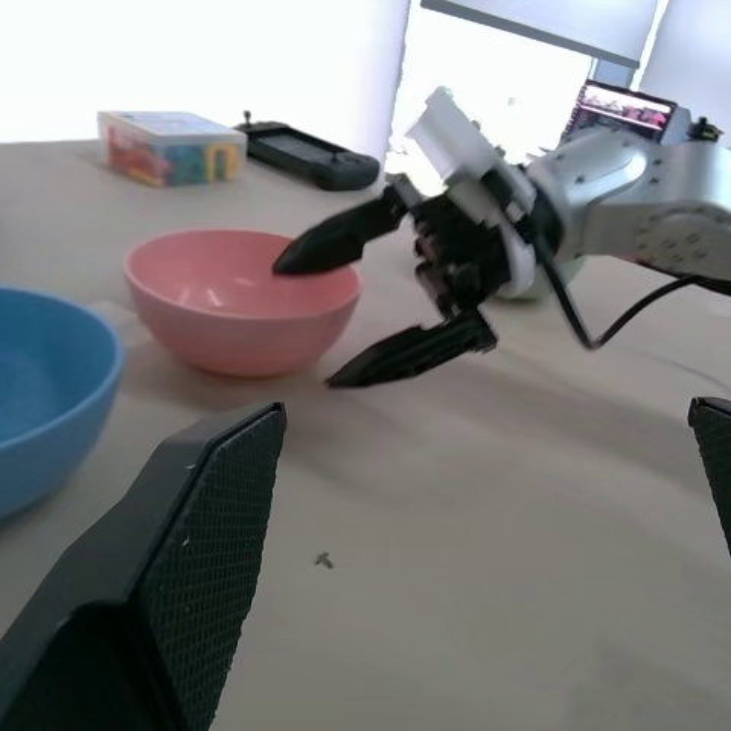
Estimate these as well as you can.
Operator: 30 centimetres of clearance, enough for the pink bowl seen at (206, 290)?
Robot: Yes.
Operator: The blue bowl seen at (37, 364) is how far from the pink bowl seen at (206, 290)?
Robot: 12.6 centimetres.
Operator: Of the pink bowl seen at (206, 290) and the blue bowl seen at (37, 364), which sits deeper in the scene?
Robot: The pink bowl.
